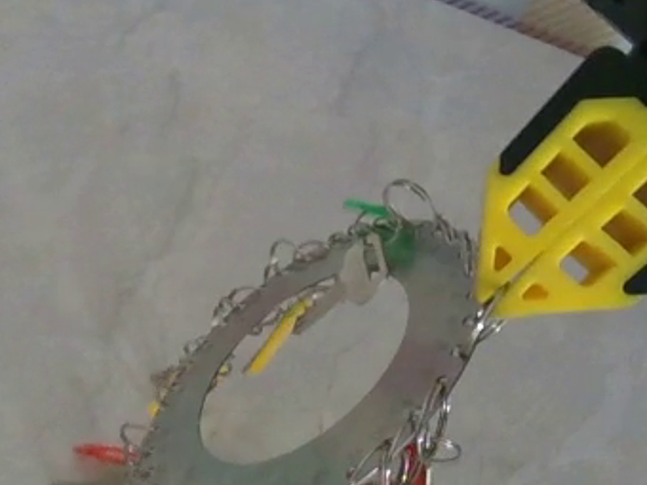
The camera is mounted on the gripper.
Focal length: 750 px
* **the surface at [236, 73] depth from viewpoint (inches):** 22
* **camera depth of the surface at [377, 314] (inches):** 17
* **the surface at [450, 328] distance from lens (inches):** 8
